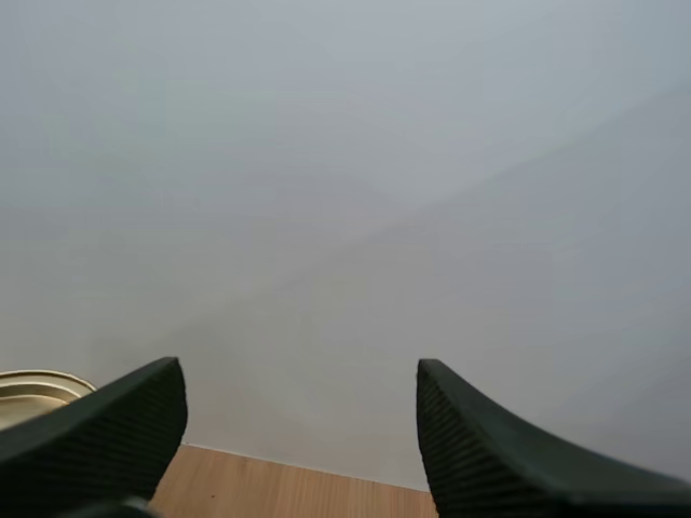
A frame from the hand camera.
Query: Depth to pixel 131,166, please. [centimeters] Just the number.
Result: 35.4
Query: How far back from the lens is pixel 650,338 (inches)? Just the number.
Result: 15.0
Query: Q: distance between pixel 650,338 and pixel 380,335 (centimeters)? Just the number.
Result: 24.8
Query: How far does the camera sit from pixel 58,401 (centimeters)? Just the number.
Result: 35.8
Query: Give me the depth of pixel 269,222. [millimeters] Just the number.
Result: 365
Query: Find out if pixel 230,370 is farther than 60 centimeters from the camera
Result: no
